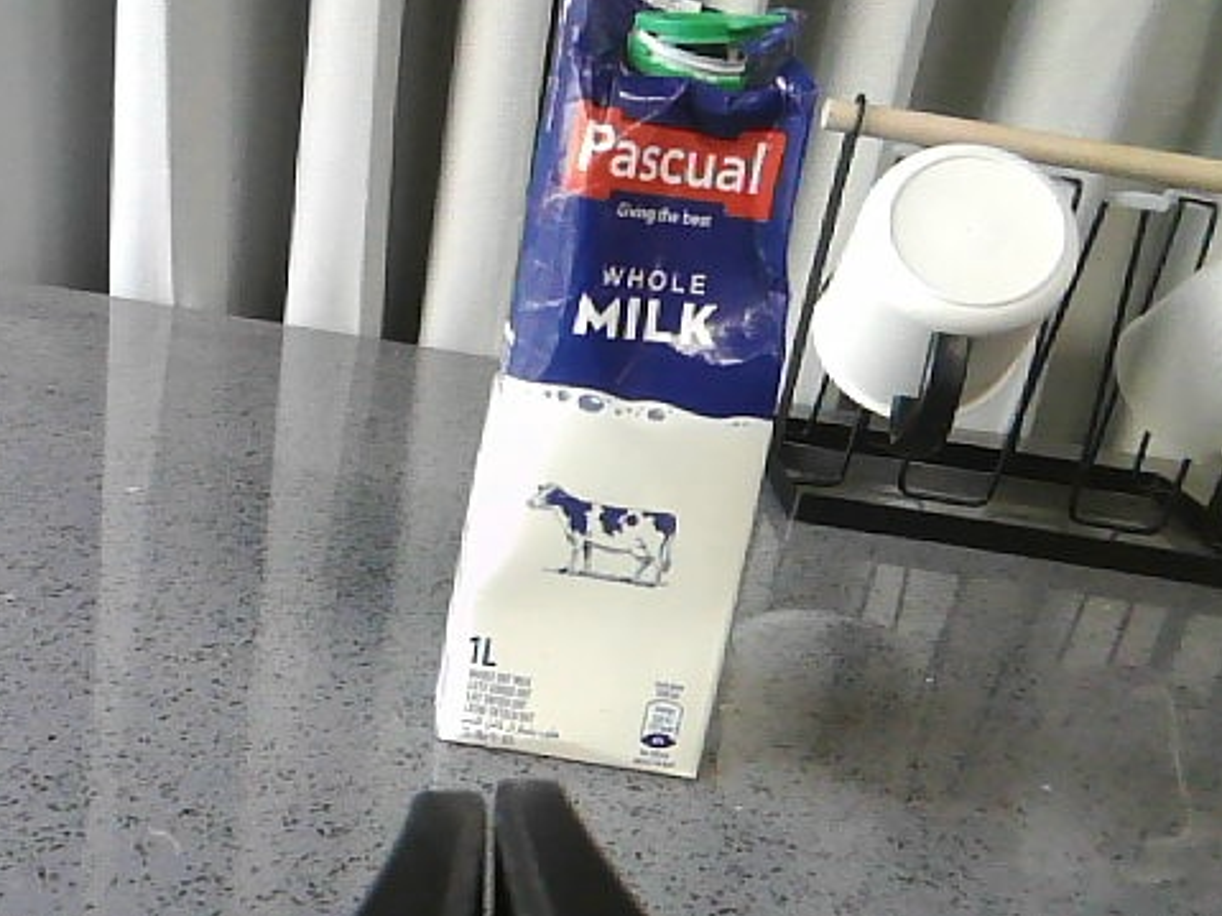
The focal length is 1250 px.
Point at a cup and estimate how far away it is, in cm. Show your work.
Pixel: (963, 248)
Edge pixels: (846, 249), (1034, 340)
Span in pixels = √((1034 - 846)² + (340 - 249)²) = 209 px
Real span ≈ 8.5 cm
Depth = focal length × real span / span in pixels = 1250 × 8.5 / 209 = 50.8 cm
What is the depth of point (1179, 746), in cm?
42.3
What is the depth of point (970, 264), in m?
0.500
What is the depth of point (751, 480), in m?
0.313
